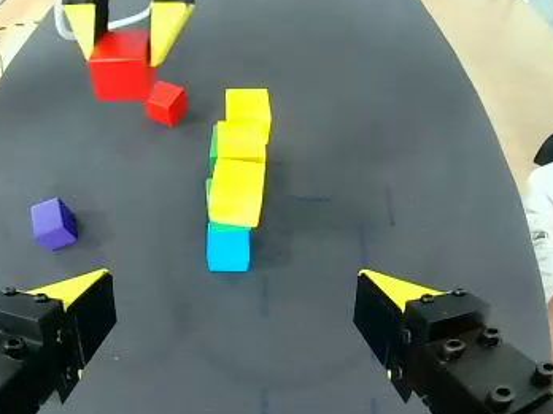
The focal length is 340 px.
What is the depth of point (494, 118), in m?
1.448
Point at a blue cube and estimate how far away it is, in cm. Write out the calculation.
Location: (228, 249)
Edges: (207, 247), (250, 247)
Span in the image = 250 - 207 = 43 px
Actual span: about 3.1 cm
Distance from the camera = focal length * actual span / span in the image = 340 * 3.1 / 43 = 24.5 cm
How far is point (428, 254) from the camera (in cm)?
26.0
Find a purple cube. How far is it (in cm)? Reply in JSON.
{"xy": [54, 229], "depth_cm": 23.2}
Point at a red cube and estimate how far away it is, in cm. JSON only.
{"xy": [121, 73], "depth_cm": 16.3}
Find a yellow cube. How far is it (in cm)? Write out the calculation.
Location: (245, 102)
Edges: (226, 115), (270, 115)
Span in the image = 270 - 226 = 44 px
Actual span: about 3.0 cm
Distance from the camera = focal length * actual span / span in the image = 340 * 3.0 / 44 = 23.2 cm
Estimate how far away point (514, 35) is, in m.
2.045
